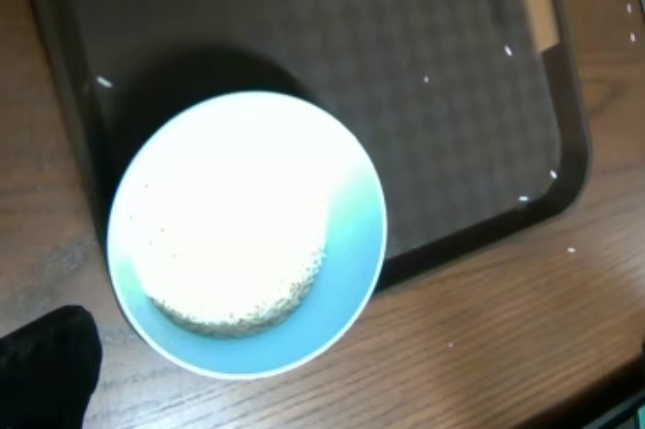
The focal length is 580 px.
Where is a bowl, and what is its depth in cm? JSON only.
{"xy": [252, 140], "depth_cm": 26.9}
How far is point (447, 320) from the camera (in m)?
0.346
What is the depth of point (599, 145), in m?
0.420
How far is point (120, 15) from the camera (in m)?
0.266
